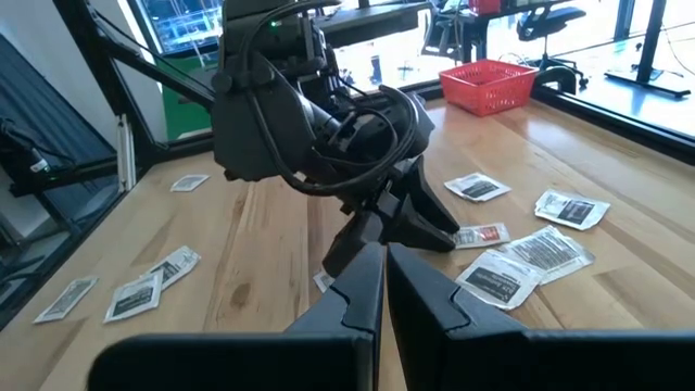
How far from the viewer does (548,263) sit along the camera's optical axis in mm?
286

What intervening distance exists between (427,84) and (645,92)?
303.5 cm

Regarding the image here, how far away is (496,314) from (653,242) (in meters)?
0.310

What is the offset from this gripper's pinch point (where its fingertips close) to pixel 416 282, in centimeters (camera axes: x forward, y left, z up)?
(-3.3, -0.3, 0.0)

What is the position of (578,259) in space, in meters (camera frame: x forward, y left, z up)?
(0.284, -0.181, -0.051)

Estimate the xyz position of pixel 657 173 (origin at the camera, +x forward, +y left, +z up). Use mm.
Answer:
(362, -314, 24)

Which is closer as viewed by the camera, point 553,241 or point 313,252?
point 553,241

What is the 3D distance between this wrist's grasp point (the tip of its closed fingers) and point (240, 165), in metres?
0.136

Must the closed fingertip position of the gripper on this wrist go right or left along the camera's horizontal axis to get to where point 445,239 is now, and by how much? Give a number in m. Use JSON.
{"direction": "right", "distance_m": 0.069}

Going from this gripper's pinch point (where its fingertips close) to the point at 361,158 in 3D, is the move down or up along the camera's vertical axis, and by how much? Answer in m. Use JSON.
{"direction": "up", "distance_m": 0.049}

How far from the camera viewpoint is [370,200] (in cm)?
28.5

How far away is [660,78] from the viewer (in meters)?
2.884

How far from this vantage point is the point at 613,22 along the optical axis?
11.235ft

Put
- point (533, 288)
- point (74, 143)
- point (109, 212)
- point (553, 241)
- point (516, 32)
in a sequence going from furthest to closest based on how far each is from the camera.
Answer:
point (516, 32) > point (74, 143) > point (109, 212) > point (553, 241) > point (533, 288)

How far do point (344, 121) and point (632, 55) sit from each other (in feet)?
14.276

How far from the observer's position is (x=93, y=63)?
0.597 metres

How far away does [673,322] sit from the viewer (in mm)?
224

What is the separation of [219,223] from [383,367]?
0.980 feet

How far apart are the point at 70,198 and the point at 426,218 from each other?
9.914ft

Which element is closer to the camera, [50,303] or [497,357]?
[497,357]

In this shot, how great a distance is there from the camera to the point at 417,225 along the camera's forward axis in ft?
0.967

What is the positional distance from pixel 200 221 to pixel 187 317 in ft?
0.585

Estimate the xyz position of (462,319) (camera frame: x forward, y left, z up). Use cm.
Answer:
(6.1, -1.9, -2.1)

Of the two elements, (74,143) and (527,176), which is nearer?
(527,176)

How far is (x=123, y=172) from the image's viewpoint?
2.037 ft

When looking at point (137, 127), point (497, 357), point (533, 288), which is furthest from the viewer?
point (137, 127)

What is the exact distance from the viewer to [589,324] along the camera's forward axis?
0.768ft
